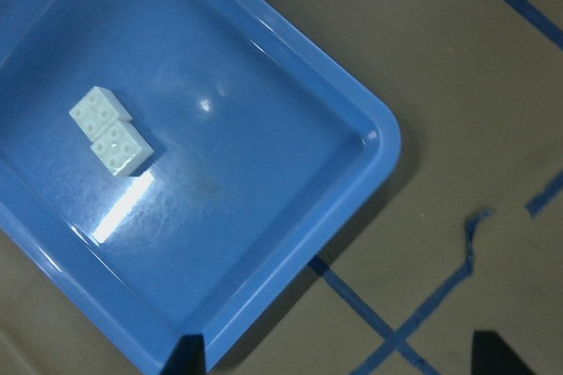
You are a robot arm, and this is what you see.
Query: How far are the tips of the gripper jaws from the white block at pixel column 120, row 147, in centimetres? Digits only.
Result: 25.1
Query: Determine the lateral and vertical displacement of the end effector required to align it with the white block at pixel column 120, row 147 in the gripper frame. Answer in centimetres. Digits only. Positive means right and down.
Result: (-15.4, -6.6)
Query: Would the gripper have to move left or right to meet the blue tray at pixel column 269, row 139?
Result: left
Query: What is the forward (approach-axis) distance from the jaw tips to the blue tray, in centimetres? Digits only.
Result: 18.9
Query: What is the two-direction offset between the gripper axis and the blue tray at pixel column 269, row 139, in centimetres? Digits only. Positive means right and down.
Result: (-3.9, -7.2)
